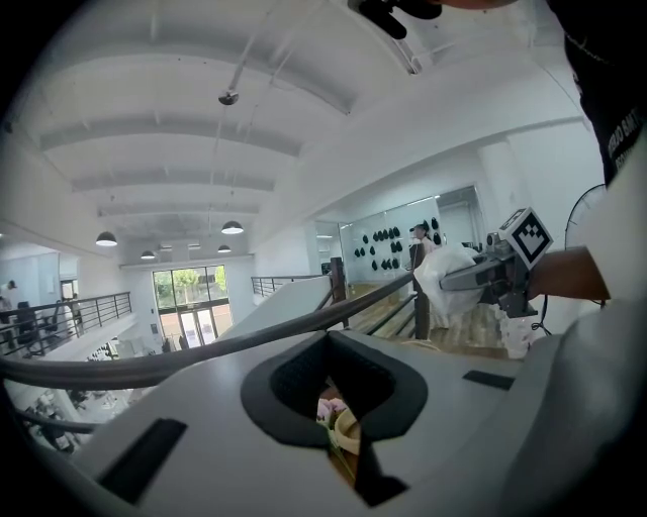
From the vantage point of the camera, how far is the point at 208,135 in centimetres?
185.0

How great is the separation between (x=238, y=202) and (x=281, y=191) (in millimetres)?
1852

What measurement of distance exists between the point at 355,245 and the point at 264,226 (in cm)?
299.9

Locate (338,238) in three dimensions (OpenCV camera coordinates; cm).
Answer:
(37.2, -55.8, 448.9)

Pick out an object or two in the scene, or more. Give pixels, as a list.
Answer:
- bowl (348, 429)

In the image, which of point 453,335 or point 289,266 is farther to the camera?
point 289,266

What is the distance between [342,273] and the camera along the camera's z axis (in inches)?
102.03

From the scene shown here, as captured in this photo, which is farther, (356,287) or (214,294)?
(214,294)

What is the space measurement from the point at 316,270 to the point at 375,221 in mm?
2034

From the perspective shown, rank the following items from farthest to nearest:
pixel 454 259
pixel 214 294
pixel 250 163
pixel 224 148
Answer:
pixel 214 294 > pixel 250 163 > pixel 224 148 > pixel 454 259

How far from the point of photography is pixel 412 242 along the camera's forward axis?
3.279 meters

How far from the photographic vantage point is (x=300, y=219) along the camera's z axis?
3227 mm

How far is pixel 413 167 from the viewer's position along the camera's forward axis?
1.523 metres

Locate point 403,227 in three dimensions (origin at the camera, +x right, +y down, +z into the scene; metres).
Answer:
(1.876, -0.719, 3.404)

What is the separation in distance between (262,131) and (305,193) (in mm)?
1494

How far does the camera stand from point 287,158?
314.8cm

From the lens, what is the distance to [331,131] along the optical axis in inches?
91.11

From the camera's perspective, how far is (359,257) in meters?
4.414
